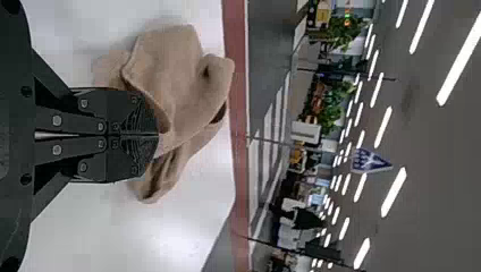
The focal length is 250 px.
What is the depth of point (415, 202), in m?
3.92
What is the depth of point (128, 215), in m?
0.40
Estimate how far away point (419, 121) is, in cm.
438.2
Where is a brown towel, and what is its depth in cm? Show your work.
Location: (183, 78)
Edge pixels: (148, 31), (193, 154)
Span in the image = √((193 − 148)² + (154 − 31)²) = 131 px
Real span ≈ 22.1 cm
Distance from the camera = focal length × real span / span in the image = 250 × 22.1 / 131 = 42.2 cm
